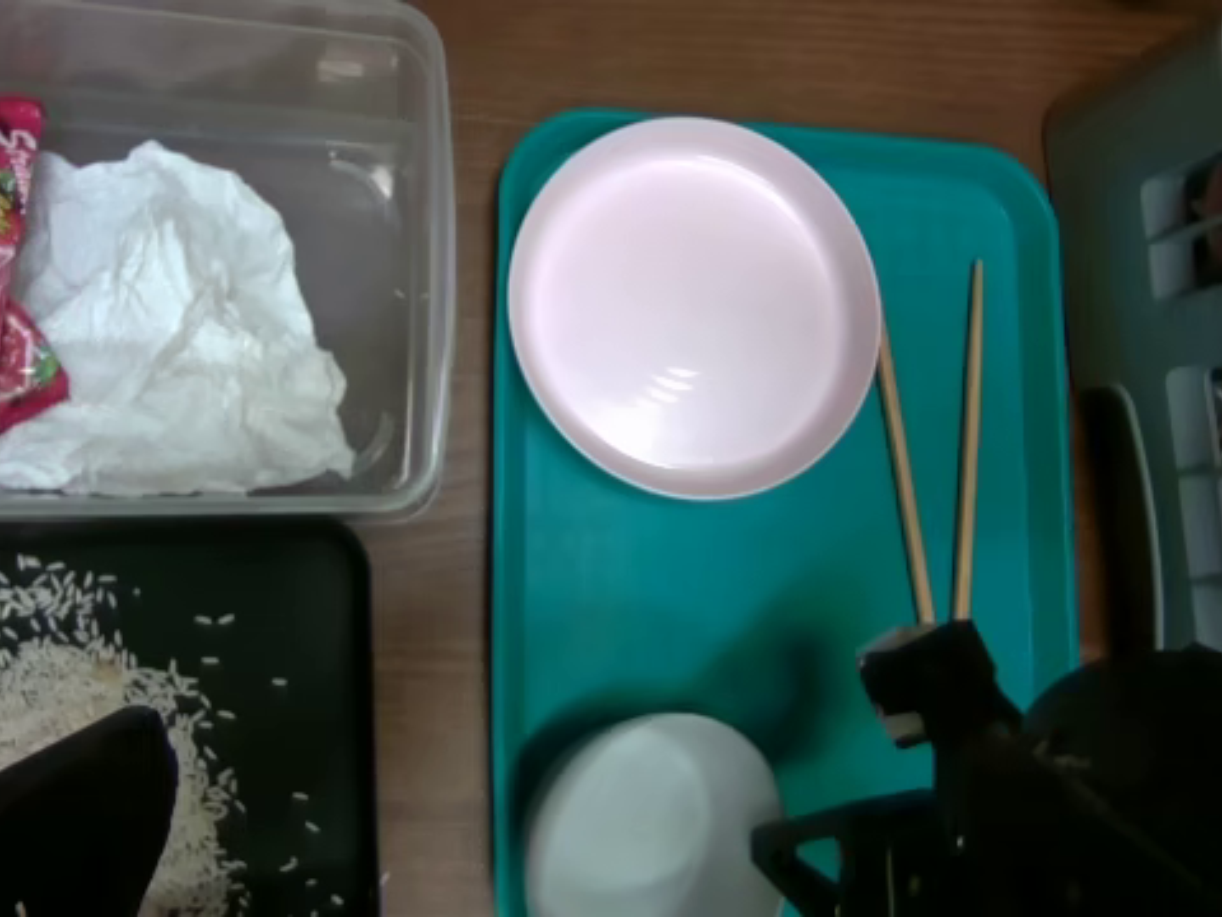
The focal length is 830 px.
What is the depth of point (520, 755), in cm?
38.4
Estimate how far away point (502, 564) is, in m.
0.382
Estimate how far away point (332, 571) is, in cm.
37.4
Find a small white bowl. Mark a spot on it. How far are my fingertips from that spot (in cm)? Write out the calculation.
Where the fingertips would meet: pixel (564, 754), depth ≈ 9.5 cm
Small white bowl: pixel (658, 798), depth ≈ 35.4 cm
Forward = object depth − fingertip depth = 35.4 − 9.5 = 25.9 cm
Right of the fingertips ≈ 3.7 cm
Down from the fingertips ≈ 11.1 cm
Total distance = √(forward² + right² + down²) = √(25.9² + 3.7² + 11.1²) = 28.4 cm
